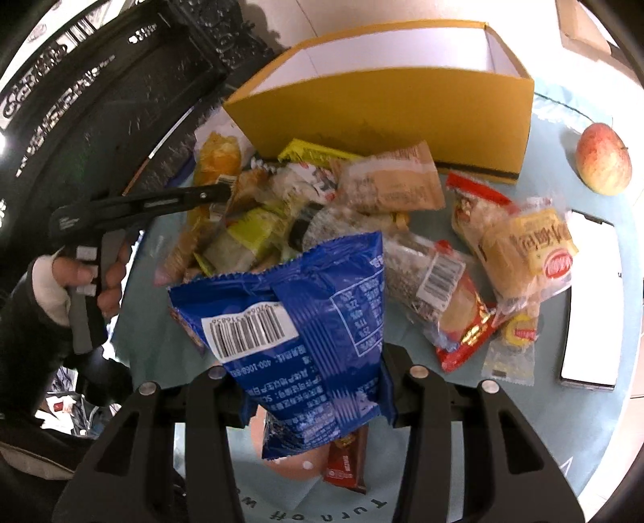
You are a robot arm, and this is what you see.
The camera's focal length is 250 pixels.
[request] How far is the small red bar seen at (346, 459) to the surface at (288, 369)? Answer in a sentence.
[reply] Measured in 3D, the distance from the small red bar seen at (346, 459) to the surface at (288, 369) is 135 mm.
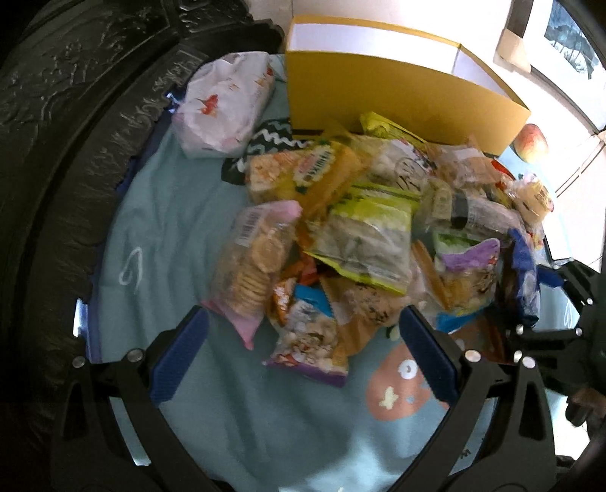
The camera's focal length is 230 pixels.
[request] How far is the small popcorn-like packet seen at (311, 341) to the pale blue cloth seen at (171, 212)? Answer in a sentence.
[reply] Measured in 3D, the distance from the small popcorn-like packet seen at (311, 341) to the pale blue cloth seen at (171, 212) is 206 mm.
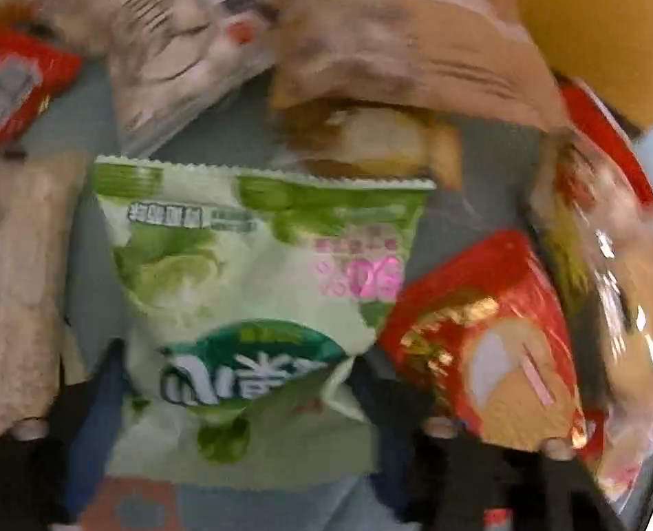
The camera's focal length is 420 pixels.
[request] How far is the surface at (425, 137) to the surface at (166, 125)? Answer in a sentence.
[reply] Measured in 3D, the distance from the surface at (425, 137) to the surface at (166, 125) is 76 mm.
